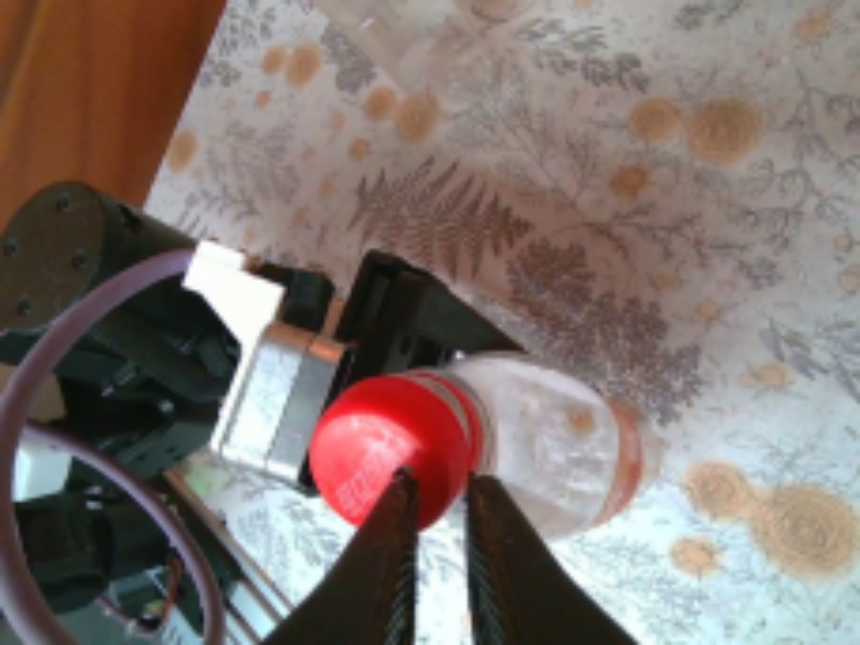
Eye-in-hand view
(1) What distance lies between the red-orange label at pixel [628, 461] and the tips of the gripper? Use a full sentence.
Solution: Measured from the fingertips, the red-orange label at pixel [628, 461] is 11.3 centimetres away.
